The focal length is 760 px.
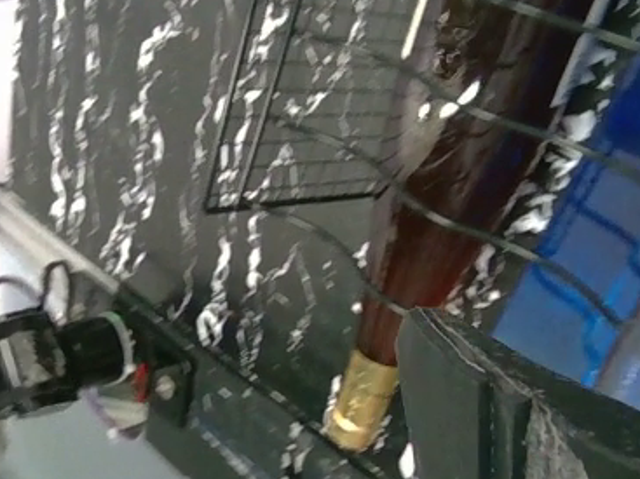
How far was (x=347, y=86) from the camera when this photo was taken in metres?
0.47

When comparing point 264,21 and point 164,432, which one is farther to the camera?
point 164,432

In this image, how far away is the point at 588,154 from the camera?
1.053ft

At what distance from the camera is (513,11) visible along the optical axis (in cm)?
31.1

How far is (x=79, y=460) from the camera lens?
785mm

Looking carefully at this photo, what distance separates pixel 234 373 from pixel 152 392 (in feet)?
0.39

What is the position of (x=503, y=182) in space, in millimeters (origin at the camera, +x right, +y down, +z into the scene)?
(81, -26, 353)

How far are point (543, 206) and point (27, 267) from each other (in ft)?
2.02

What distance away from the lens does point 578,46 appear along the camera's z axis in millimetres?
322

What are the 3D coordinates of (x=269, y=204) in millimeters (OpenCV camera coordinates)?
(-36, -24, 517)

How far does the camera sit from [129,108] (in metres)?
0.63

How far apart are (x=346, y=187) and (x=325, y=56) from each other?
3.27 inches

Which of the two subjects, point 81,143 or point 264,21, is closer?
point 264,21

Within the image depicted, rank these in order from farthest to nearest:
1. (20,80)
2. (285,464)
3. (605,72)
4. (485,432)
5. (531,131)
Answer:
(20,80), (285,464), (605,72), (531,131), (485,432)

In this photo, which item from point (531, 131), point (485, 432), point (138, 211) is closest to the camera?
point (485, 432)

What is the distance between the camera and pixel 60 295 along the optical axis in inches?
30.25

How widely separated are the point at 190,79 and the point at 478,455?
50.1 cm

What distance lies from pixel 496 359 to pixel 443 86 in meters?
0.23

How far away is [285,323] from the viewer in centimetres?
53.2

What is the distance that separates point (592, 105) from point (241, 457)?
372 mm

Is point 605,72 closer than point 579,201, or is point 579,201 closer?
point 579,201

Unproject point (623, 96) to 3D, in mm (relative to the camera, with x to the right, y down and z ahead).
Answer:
(117, -56, 309)

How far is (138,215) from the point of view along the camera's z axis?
645 mm
